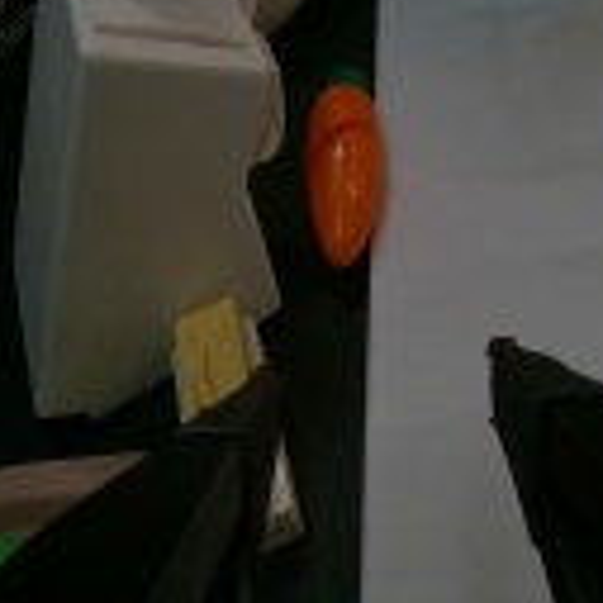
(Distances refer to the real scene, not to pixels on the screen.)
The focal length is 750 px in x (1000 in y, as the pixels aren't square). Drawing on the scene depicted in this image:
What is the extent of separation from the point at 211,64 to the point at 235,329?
81mm

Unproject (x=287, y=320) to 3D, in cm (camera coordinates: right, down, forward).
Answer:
(-0.5, 0.6, 30.8)

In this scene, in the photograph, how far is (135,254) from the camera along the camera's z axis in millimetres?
261

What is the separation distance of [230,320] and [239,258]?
0.018m

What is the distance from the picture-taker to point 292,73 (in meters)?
0.367

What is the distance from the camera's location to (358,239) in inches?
11.68

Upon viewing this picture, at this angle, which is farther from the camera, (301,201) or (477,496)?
(301,201)

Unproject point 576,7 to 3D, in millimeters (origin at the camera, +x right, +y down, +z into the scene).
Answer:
(134, -108, 348)

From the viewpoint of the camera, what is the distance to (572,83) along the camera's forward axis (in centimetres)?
33.0

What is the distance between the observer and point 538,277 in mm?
293

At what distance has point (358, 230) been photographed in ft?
0.973

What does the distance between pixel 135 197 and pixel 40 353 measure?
0.059 metres

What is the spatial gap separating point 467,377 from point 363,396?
0.040 metres

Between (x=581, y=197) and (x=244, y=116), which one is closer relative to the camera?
(x=244, y=116)

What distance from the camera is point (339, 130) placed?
0.311 m

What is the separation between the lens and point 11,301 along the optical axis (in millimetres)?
340

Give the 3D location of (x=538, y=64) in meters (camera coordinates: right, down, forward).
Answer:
(0.111, -0.084, 0.338)

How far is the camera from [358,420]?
11.19 inches

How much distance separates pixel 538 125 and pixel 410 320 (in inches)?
3.68

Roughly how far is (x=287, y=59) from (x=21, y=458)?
184mm
